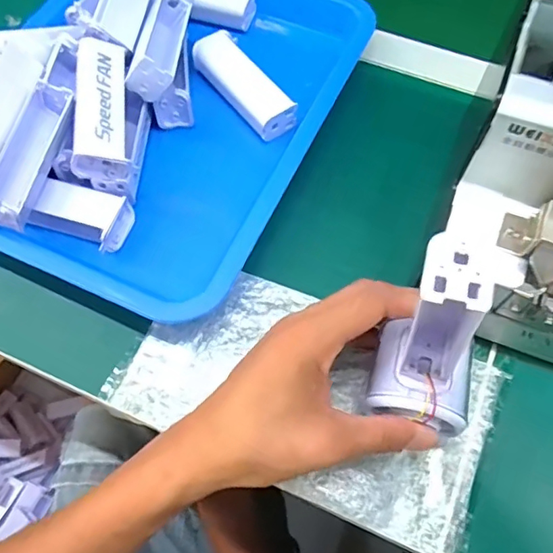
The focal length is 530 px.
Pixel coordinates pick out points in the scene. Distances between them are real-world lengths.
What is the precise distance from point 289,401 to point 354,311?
0.190 ft

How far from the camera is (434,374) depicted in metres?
0.281

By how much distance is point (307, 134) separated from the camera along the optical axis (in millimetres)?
388

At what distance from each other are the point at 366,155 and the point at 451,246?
26.4 cm

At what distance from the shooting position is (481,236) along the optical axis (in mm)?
297

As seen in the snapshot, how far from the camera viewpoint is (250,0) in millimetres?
469

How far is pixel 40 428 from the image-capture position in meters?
0.924

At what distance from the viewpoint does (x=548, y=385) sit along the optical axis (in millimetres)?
351

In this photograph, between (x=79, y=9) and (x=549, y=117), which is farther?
(x=79, y=9)

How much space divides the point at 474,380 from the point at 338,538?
80.5 cm

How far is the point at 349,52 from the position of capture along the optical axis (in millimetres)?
430

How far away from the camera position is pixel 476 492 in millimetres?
314

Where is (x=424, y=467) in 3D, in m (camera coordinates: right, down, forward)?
(0.089, 0.114, 0.315)

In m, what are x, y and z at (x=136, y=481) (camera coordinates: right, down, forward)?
(-0.072, 0.106, 0.273)

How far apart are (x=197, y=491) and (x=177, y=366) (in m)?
0.086

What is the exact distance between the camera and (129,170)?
1.225 feet

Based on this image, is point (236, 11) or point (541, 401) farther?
point (236, 11)

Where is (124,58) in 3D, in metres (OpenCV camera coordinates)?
(-0.112, -0.160, 0.386)

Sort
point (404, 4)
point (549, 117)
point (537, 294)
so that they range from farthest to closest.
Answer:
point (404, 4), point (537, 294), point (549, 117)

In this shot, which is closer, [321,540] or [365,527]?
[365,527]

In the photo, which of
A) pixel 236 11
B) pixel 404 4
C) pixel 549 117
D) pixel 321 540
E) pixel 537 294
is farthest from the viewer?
pixel 404 4

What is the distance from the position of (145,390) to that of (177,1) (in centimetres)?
31.2

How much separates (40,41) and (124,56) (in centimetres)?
6.4
